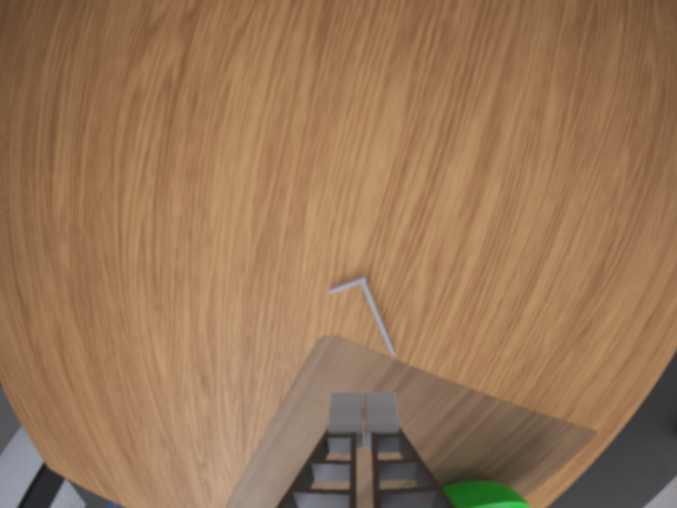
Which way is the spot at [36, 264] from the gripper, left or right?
left
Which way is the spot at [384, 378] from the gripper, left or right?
right
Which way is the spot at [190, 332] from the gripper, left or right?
left
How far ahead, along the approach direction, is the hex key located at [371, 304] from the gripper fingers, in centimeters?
7.5cm more.
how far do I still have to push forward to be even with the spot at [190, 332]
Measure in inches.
About 2.9in.
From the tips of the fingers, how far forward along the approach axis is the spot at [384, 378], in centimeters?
7.9cm more.
